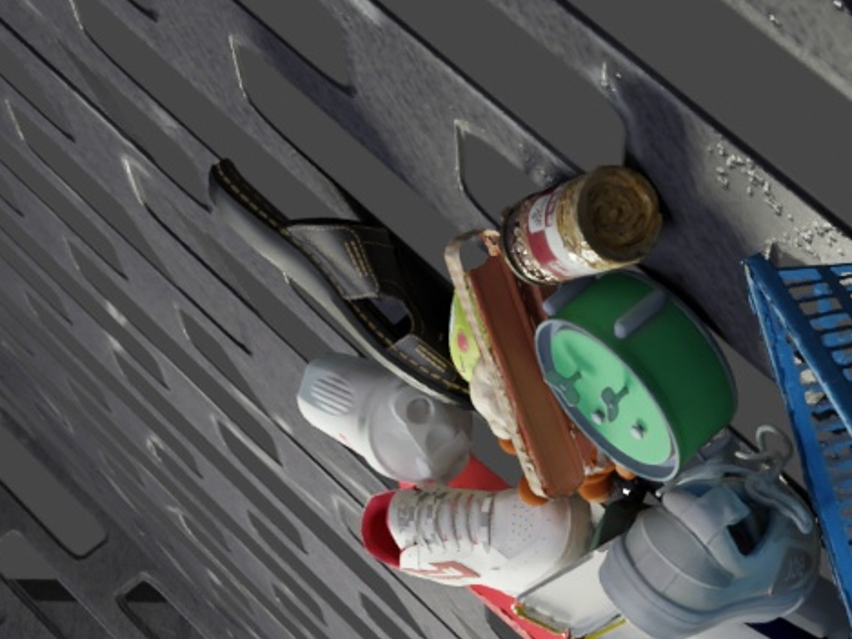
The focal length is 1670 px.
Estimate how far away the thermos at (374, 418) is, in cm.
141.4
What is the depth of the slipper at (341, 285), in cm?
125.1
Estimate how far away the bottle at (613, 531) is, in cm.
121.5
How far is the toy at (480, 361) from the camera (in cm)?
117.7
